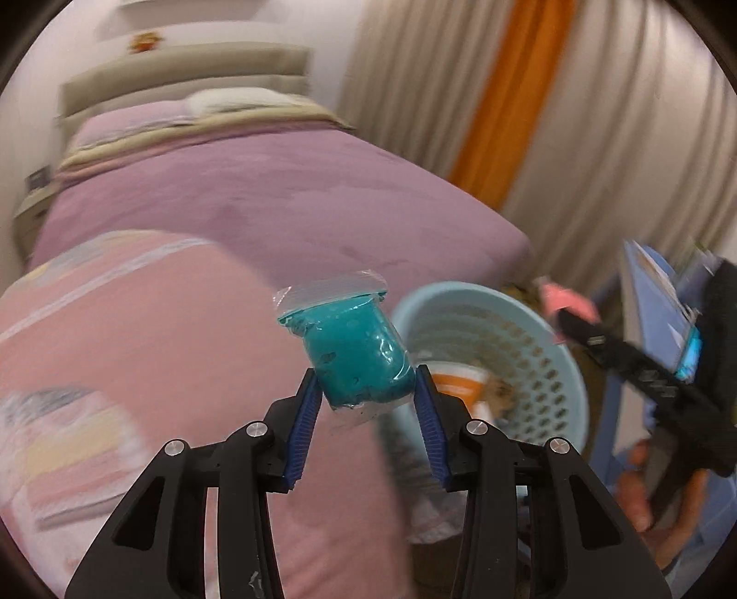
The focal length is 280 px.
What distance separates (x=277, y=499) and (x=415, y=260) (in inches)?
24.16

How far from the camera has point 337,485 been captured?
153 millimetres

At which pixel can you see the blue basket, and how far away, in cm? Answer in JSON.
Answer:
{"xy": [560, 369], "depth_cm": 31.6}

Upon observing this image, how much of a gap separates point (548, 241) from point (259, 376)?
68.56 inches

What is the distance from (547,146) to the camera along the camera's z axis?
1.176 meters

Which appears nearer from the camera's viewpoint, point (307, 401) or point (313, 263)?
point (307, 401)

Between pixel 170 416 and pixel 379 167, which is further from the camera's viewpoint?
pixel 379 167

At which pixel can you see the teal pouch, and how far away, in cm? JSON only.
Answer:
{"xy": [357, 356], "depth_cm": 11.3}

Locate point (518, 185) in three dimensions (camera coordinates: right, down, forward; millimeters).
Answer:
(900, -722, 1422)

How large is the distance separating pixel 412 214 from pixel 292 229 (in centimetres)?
40.1

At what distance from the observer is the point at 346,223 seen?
0.725 m

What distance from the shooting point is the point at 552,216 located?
1.341 m

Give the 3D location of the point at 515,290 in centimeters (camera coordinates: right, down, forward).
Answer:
(94.7, -10.5, 165.7)

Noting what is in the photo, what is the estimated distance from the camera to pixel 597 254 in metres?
1.212

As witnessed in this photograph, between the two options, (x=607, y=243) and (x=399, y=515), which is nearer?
(x=399, y=515)

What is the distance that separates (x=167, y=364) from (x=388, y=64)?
94.06 inches

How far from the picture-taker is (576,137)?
1.021 metres

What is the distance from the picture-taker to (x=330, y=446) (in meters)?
0.170

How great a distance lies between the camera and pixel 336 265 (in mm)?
595
